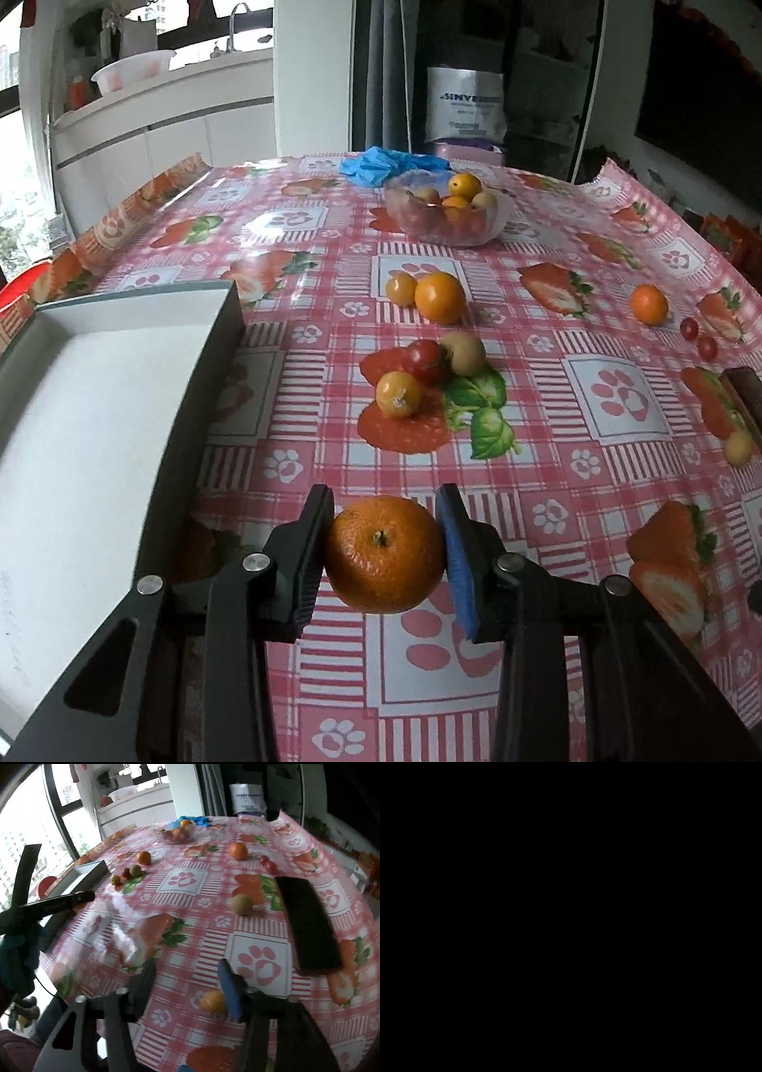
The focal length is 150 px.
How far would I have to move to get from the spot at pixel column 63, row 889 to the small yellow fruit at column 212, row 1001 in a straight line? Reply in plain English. Straight-line distance, the spot at pixel column 63, row 889 to the small yellow fruit at column 212, row 1001: 54.7 cm.
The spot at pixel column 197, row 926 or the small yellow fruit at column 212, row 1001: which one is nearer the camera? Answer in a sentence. The spot at pixel column 197, row 926 and the small yellow fruit at column 212, row 1001 differ in depth, and the closer of them is the small yellow fruit at column 212, row 1001.
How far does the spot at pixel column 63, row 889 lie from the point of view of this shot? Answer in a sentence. From where the picture was taken, the spot at pixel column 63, row 889 is about 36.2 cm away.
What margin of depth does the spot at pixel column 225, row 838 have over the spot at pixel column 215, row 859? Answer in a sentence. The spot at pixel column 225, row 838 is more remote from the camera than the spot at pixel column 215, row 859 by 7.4 cm.
